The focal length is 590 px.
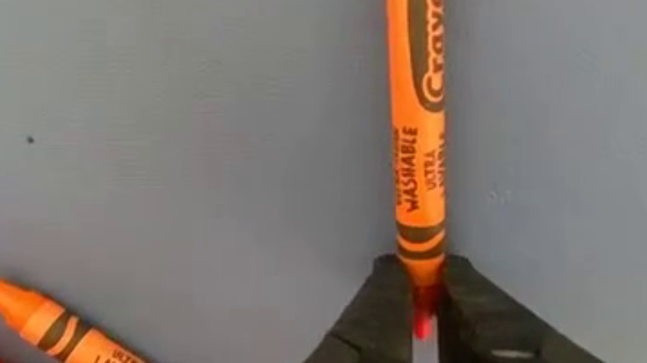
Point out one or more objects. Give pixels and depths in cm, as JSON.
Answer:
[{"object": "orange crayon", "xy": [414, 71], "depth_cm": 8.5}]

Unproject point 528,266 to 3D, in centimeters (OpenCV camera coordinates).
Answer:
(3.7, 1.5, 10.3)

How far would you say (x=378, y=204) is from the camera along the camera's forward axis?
103 mm

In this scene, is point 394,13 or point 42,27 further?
point 42,27

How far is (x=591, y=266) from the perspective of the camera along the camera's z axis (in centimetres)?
10.1

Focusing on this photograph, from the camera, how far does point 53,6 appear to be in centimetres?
10.2

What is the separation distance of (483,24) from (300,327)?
0.210 feet

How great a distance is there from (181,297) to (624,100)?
8.7 cm

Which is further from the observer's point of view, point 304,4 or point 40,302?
point 40,302

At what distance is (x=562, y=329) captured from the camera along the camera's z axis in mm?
105

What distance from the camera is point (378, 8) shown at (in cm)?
9.4

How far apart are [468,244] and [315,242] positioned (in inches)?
1.09

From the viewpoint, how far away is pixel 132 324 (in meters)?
0.118

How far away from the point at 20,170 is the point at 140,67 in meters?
0.031

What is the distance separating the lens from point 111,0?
100 millimetres

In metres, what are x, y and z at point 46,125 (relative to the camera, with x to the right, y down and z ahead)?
(-0.049, -0.010, 0.108)

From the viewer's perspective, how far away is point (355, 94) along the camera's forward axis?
0.099 m
